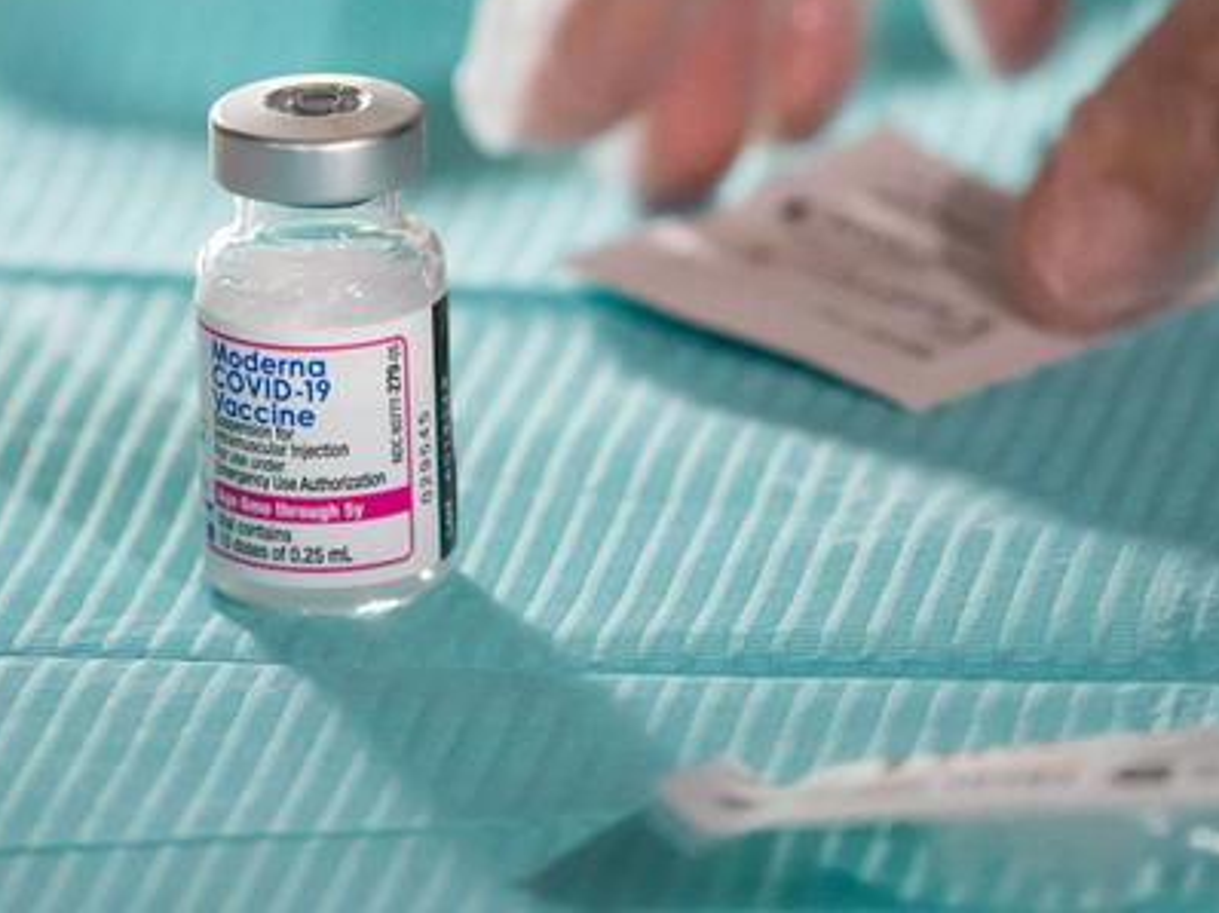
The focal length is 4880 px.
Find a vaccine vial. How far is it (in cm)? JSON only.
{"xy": [326, 350], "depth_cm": 45.1}
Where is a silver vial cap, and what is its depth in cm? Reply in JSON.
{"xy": [317, 139], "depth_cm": 45.6}
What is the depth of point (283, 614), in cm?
47.0
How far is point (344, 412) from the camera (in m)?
0.454
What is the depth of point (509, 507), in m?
0.494
